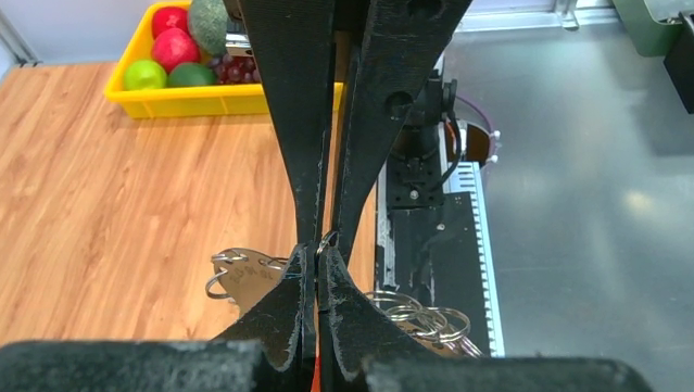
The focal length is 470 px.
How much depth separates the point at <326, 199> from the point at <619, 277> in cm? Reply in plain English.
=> Roughly 35.1 centimetres farther from the camera.
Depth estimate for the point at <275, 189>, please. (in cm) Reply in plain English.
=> Estimated at 62.9 centimetres.
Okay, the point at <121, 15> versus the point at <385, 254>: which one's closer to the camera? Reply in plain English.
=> Closer: the point at <385, 254>
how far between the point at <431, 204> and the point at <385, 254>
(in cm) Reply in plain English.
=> 8.8 centimetres or so.
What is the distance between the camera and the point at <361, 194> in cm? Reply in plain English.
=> Its depth is about 15.1 centimetres.
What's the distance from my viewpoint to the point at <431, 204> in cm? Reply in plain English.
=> Close to 58.4 centimetres.
